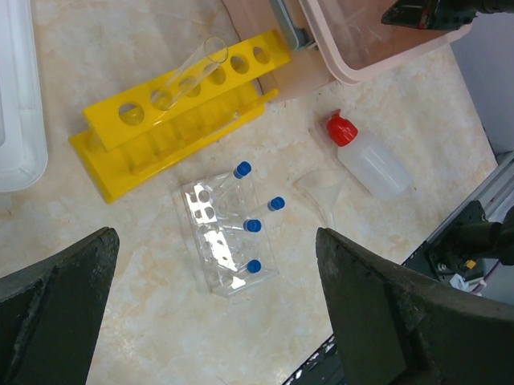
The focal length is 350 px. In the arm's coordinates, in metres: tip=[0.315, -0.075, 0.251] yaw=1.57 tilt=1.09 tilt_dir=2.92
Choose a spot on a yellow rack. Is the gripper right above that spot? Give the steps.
Yellow rack: pixel (134, 164)
Spot straight below the gripper: (126, 246)
Gap right in the image ≈ 0.001 m
Gap up in the image ≈ 0.085 m
Image right, in the arm's axes = (cos(yaw), sin(yaw)) = (cos(1.57), sin(1.57)) = (0.001, 1.000)
Image up, in the arm's axes = (-sin(yaw), cos(yaw)) = (-1.000, 0.001)
Move = gap right × image right + gap up × image up = 0.001 × (0.001, 1.000) + 0.085 × (-1.000, 0.001) = (-0.085, 0.001) m
Target = tip + move = (0.315, -0.075) + (-0.085, 0.001) = (0.230, -0.074) m
Length of the move = √((-0.085)² + 0.001²) = 0.085 m
Lined up (within 0.02 m)? 0.085 ≥ 0.02, so no
